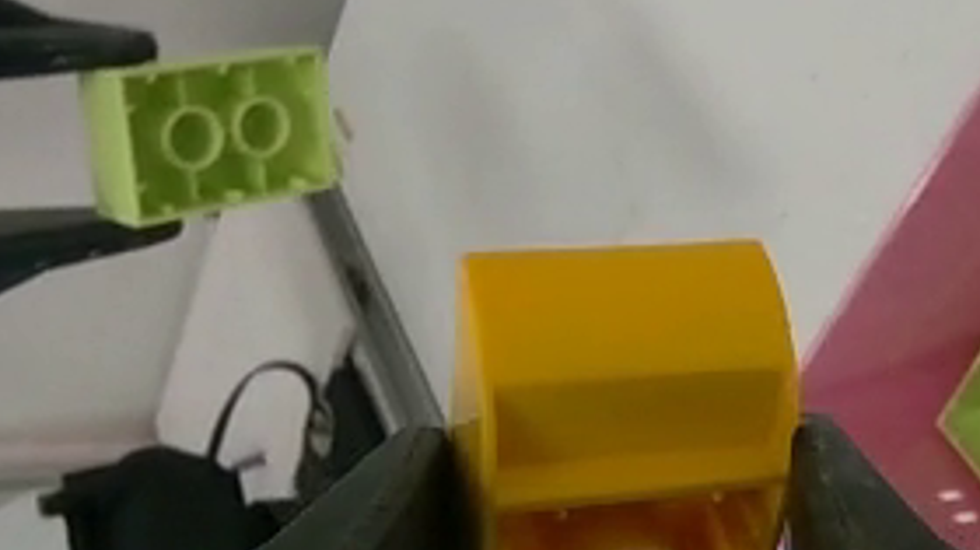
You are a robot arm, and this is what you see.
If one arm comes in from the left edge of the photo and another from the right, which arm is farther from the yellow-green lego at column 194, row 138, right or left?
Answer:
right
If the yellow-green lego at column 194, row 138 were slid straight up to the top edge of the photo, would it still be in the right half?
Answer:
no
